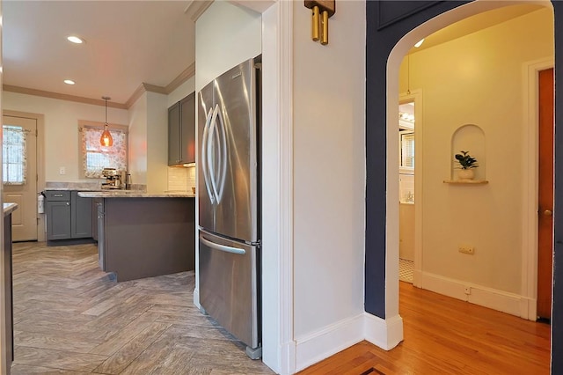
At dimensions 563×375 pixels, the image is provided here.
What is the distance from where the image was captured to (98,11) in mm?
2762

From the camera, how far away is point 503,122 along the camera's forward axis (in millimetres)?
2590

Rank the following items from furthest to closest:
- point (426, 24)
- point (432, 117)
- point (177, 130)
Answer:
1. point (177, 130)
2. point (432, 117)
3. point (426, 24)

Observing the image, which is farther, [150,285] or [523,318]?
[150,285]

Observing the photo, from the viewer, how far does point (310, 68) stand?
1.80m

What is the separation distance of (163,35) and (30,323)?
2928 mm

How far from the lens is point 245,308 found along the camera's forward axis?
186 centimetres

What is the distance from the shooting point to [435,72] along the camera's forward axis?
3.04m

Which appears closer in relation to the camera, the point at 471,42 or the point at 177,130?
the point at 471,42

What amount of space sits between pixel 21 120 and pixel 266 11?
218 inches

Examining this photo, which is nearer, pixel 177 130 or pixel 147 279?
pixel 147 279

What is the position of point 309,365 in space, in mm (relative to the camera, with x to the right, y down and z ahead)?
(165, 1058, 1748)

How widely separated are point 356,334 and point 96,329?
189 cm

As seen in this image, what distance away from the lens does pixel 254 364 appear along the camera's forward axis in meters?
1.75

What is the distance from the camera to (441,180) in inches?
119

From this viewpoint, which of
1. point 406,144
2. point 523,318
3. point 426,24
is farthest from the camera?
point 406,144

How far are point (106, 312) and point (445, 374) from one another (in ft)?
8.33

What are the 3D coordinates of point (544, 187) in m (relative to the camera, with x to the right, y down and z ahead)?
(2.15, 0.00, 2.41)

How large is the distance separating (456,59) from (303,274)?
2616 millimetres

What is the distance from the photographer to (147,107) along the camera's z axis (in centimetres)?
484

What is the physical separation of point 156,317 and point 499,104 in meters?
3.46

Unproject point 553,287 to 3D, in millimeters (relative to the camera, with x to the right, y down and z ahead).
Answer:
(1204, 441, 1302)

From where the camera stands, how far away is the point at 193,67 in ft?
13.2
